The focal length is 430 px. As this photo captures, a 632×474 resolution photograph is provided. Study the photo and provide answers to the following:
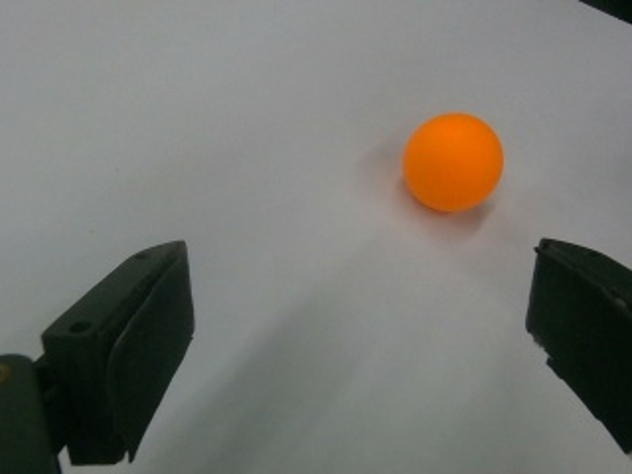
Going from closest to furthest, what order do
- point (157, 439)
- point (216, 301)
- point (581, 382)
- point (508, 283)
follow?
point (581, 382), point (157, 439), point (216, 301), point (508, 283)

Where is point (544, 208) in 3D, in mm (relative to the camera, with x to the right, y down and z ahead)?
(106, -13, 198)

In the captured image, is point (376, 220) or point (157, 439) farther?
point (376, 220)

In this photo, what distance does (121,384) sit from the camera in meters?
0.069

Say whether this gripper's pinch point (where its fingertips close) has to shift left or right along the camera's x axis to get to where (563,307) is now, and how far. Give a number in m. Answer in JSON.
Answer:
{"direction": "right", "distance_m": 0.033}

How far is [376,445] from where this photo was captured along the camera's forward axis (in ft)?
0.420

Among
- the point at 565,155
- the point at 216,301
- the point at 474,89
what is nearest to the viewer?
the point at 216,301

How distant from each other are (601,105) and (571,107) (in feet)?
0.075

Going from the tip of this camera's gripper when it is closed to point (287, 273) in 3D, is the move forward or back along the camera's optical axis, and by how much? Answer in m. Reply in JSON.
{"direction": "forward", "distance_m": 0.045}

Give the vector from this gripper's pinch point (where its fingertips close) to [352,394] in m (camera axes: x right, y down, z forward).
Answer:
(0.001, 0.042, 0.023)

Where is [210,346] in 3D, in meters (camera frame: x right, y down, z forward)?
(-0.034, 0.035, 0.138)

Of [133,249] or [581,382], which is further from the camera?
[133,249]

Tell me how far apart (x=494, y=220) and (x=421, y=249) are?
41 mm

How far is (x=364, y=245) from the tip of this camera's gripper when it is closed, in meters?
0.058

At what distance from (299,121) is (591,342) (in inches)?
6.58

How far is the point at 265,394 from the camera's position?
0.132m

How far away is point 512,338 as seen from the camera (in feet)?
0.511

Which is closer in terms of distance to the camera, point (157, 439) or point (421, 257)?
point (157, 439)

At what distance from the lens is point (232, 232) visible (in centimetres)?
16.5

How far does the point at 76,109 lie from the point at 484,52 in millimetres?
239

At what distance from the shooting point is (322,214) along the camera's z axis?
17.7cm

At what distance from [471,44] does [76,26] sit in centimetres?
23.4

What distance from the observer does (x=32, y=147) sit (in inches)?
6.89

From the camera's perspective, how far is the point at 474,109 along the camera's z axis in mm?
235

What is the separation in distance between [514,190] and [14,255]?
0.679ft

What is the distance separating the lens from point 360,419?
13.2cm

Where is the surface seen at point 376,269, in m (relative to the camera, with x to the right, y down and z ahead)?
(0.023, 0.013, 0.165)
